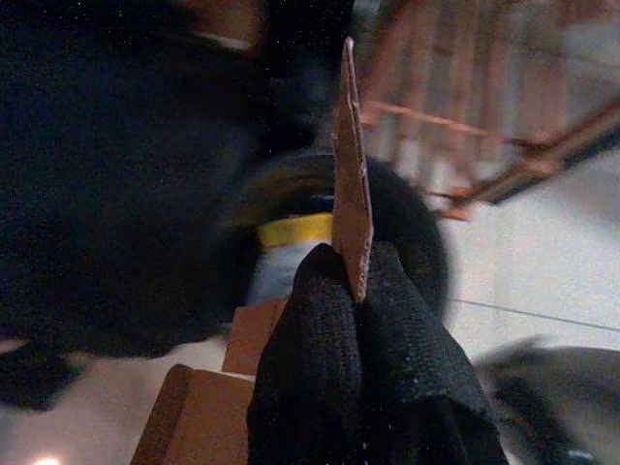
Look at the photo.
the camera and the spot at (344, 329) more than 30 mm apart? Yep
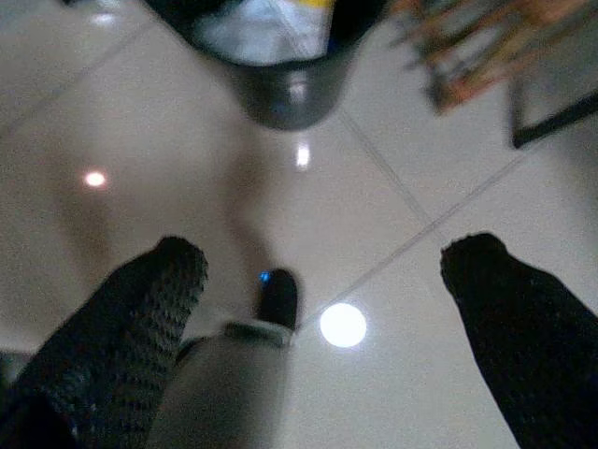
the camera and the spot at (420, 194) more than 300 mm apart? Yep
